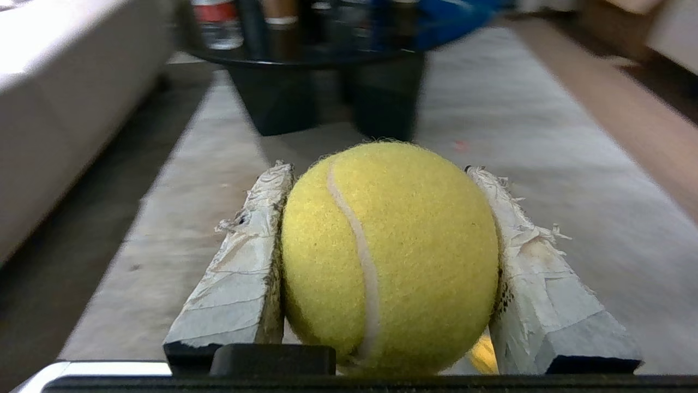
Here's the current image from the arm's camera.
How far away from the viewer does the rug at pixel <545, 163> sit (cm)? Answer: 110.3 centimeters.
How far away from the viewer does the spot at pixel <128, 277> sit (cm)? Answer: 88.9 centimeters.
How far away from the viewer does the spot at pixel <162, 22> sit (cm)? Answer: 141.3 centimeters.
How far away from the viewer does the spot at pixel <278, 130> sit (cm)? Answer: 128.3 centimeters.
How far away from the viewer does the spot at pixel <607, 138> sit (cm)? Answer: 118.5 centimeters.
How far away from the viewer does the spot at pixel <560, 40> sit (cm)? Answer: 176.5 centimeters.
